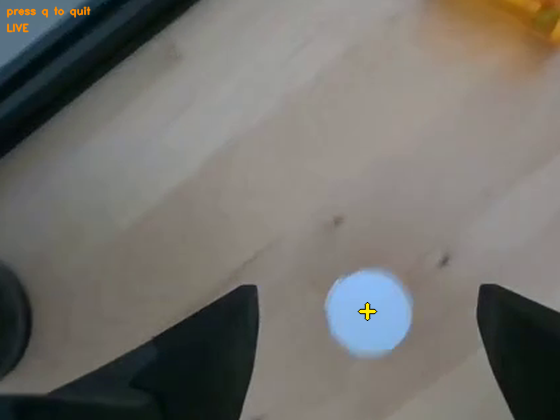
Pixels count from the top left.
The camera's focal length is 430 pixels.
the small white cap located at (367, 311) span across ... 2.7cm
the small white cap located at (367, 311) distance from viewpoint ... 13.3cm
